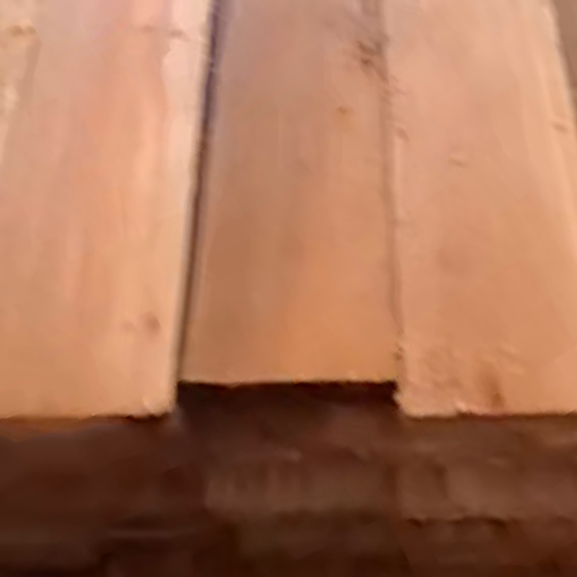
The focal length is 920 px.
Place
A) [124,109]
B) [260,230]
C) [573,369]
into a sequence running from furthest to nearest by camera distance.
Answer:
[124,109] > [260,230] > [573,369]

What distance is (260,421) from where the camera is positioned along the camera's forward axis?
1.040 ft

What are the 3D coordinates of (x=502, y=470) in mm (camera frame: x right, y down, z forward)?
(77, 64, 338)

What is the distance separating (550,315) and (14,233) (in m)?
0.188

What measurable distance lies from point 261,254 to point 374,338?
48mm

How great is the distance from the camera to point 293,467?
34.1 cm

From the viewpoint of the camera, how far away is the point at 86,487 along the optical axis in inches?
14.04

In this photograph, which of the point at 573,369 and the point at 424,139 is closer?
the point at 573,369

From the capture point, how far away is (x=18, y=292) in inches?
12.77

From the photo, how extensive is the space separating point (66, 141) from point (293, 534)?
0.178 metres

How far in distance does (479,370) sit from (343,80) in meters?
0.129

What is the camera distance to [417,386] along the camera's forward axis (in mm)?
295

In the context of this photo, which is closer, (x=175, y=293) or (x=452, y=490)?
(x=175, y=293)

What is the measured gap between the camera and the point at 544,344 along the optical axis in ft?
0.973

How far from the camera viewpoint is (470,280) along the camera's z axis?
314mm

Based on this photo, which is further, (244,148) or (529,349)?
(244,148)

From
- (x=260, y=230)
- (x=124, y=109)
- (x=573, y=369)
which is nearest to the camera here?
(x=573, y=369)

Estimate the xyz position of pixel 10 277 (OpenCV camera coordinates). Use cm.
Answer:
(-9.5, -0.4, 32.7)

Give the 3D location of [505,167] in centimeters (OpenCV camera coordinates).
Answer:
(8.0, -4.4, 33.5)

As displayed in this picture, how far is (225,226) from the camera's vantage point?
32.4 centimetres

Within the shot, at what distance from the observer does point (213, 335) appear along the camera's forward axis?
307 millimetres

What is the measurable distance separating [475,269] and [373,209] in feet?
0.137
